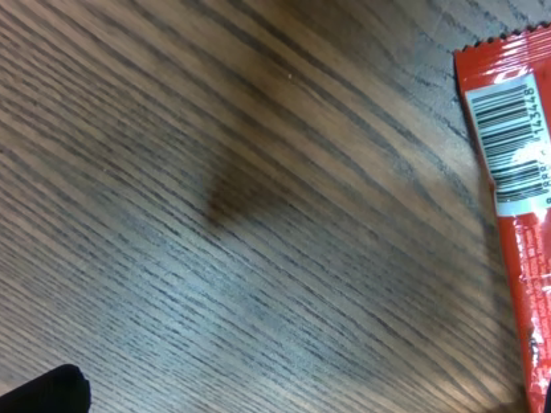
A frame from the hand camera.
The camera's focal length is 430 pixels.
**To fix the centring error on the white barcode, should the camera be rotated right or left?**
Right.

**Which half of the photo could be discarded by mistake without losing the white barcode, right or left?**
Left.

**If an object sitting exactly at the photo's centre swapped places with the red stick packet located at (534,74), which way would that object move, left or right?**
Right.

